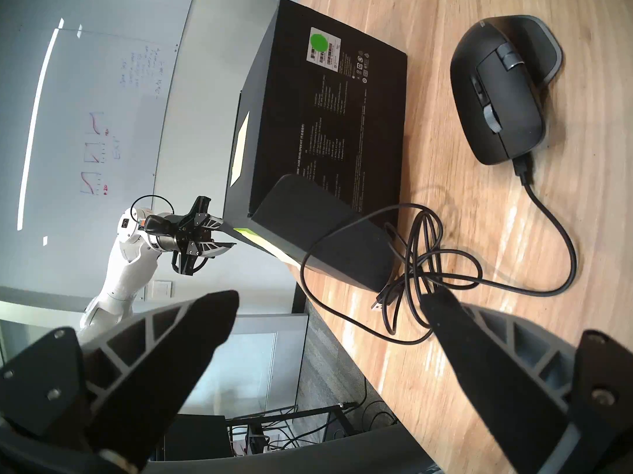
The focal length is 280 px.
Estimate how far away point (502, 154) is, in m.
0.175
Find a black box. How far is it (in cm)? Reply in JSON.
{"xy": [322, 100], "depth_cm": 26.1}
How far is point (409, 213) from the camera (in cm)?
28.3
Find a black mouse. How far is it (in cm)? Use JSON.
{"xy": [506, 58], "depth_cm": 15.5}
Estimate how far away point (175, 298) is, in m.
1.956
